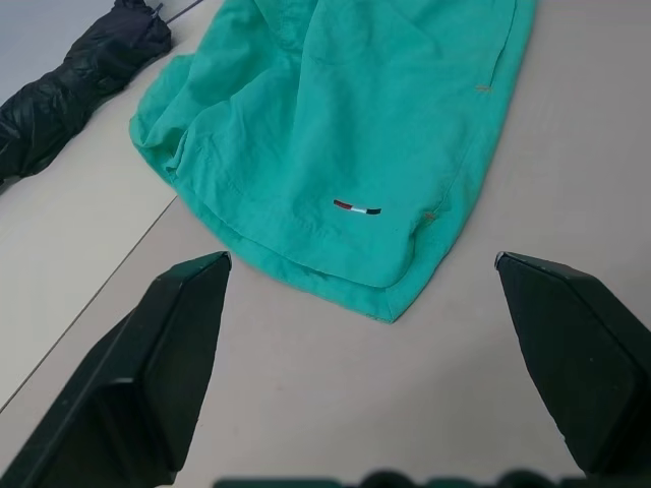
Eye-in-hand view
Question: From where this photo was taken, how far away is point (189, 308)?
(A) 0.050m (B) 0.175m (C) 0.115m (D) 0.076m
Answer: D

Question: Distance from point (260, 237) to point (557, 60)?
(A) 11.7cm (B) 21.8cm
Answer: B

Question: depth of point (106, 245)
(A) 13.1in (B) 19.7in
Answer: A

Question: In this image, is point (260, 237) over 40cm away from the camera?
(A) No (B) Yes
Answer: A

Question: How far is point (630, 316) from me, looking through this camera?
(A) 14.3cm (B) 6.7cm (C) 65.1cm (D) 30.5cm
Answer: B

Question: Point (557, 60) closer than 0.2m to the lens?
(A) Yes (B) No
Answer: B

